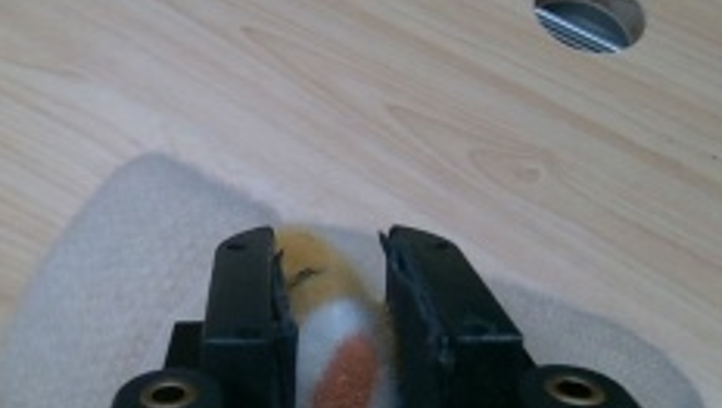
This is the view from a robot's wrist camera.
Prompt: How far back from the lens is the spot at <474, 32>? Answer in a sentence.
Response: It's 31.2 cm away.

Prompt: What depth does the camera see the spot at <437, 132> at? Tell me briefly.
Response: Maybe 28.2 cm.

Prompt: I want to know how far the spot at <524, 4> is from the camera. Tell me briefly.
Response: Depth: 32.4 cm.

Prompt: Roughly how far is the spot at <203, 94> from the spot at <272, 306> in the actual scene? Answer in a sentence.
Response: I get 20.8 cm.

Prompt: what is distance between the spot at <462, 123> and the spot at <437, 132>
Tell me briefly.
Response: About 1.2 cm, straight-line.

